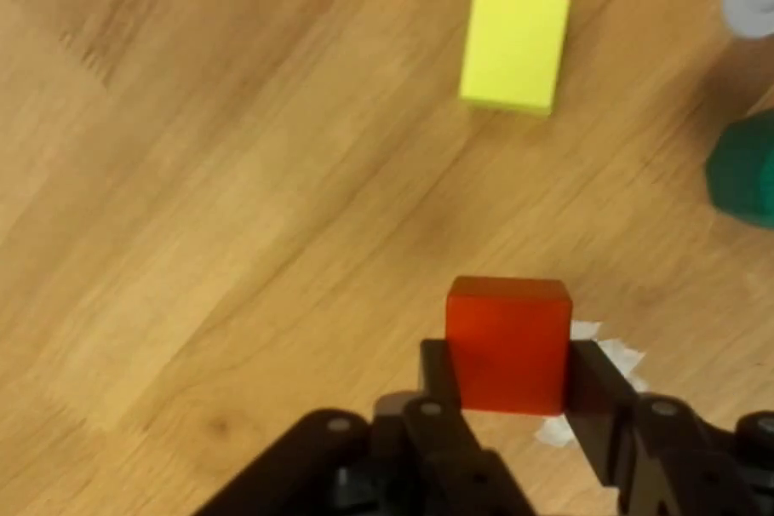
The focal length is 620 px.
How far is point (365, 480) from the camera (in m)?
0.117
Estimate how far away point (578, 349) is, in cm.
15.9
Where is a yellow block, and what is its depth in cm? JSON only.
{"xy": [515, 26], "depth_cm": 18.3}
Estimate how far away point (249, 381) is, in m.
0.246
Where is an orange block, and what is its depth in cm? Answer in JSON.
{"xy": [507, 313], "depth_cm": 16.8}
